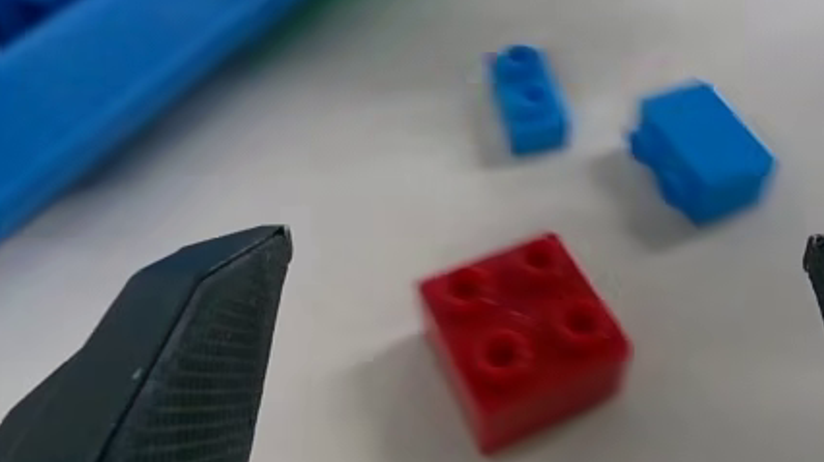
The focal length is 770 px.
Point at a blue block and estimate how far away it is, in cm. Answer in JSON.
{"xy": [710, 163], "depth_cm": 18.1}
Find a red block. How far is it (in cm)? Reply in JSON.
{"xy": [532, 350], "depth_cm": 14.2}
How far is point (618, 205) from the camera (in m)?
0.187
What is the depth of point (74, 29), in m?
0.176
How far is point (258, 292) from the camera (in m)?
0.090
